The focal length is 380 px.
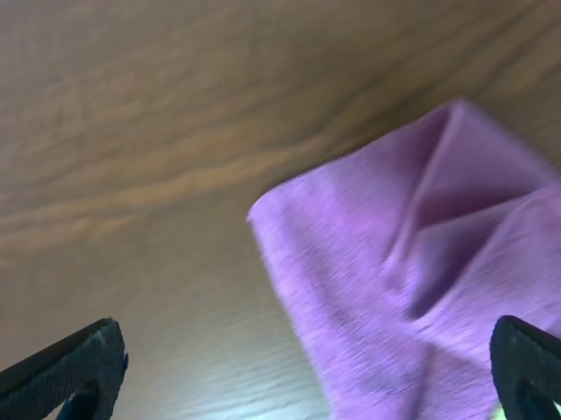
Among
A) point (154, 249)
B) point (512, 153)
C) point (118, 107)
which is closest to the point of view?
point (512, 153)

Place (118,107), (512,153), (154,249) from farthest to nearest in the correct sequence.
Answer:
(118,107) → (154,249) → (512,153)

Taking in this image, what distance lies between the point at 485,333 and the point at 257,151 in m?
0.186

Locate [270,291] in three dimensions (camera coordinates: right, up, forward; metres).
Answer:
(-0.006, -0.054, 0.251)

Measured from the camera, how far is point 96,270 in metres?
0.276

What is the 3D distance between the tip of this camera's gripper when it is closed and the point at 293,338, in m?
0.157

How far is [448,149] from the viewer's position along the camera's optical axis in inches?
9.57

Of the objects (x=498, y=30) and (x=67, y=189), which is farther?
(x=67, y=189)

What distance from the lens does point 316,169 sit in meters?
0.253

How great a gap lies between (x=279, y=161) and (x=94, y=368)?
0.195 metres

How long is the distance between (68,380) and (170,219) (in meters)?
0.200

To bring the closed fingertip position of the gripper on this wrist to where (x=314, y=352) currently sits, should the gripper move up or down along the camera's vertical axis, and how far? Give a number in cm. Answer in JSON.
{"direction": "down", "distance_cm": 5.7}

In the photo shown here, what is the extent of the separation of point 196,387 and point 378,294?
133 millimetres

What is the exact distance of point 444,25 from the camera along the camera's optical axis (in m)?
0.256

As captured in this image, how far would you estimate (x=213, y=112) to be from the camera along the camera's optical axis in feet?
0.912

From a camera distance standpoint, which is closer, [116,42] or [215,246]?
[215,246]

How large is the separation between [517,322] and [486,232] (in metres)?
0.161

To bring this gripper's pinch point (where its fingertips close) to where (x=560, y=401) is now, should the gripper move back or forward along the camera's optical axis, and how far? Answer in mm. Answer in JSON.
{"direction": "back", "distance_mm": 26}

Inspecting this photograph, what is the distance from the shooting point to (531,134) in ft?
0.770

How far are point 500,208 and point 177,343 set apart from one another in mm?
228

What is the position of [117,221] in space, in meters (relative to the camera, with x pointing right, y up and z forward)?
(-0.117, -0.008, 0.279)

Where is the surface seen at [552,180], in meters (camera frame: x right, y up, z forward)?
(0.171, 0.019, 0.228)

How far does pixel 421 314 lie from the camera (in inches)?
9.03

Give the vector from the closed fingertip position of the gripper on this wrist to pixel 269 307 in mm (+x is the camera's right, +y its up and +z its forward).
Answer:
(-12, -30, 155)

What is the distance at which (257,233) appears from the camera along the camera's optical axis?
257 mm

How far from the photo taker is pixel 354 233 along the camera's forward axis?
0.244 metres

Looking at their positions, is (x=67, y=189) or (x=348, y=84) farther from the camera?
(x=67, y=189)
